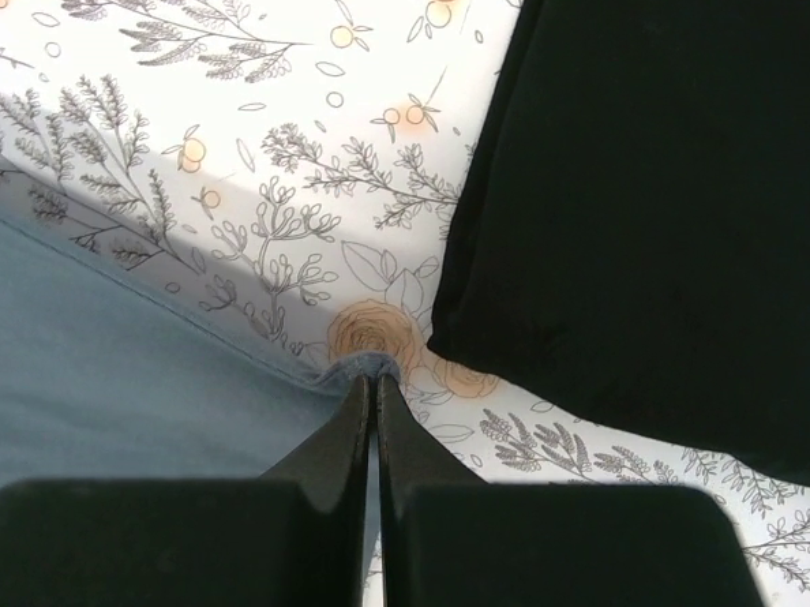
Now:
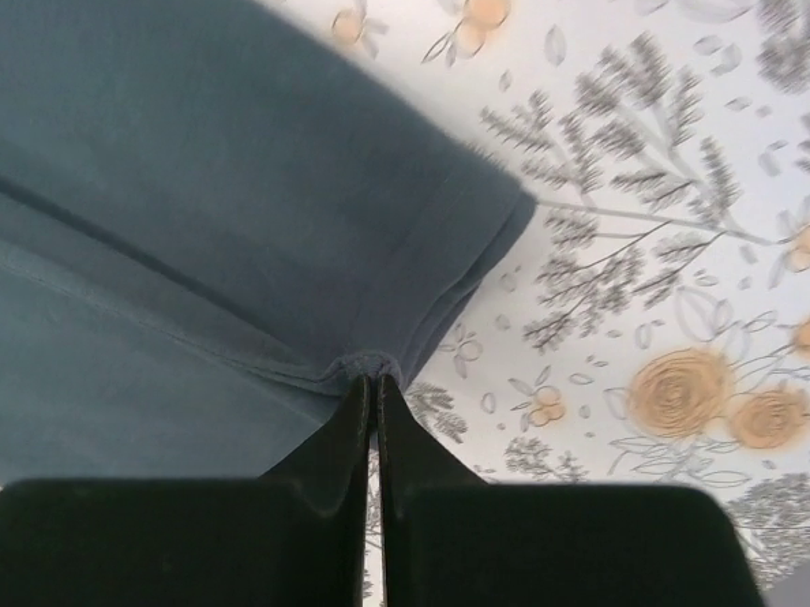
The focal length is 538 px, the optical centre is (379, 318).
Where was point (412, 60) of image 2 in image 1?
hidden
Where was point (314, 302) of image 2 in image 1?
out of view
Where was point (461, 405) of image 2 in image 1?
out of view
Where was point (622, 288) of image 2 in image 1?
out of view
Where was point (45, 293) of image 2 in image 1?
out of view
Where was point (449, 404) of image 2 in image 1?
out of view
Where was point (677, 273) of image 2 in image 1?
hidden
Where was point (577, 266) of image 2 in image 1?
out of view
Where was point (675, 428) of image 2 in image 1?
out of view
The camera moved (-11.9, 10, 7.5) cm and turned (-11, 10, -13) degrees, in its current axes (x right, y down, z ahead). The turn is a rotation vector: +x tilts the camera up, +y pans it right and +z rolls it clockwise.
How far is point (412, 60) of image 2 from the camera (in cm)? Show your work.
Same point in image 1: hidden, so can't triangulate
Depth ≈ 16.5 cm
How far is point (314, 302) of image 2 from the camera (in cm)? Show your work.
Same point in image 1: out of view, so can't triangulate
Depth ≈ 19.0 cm
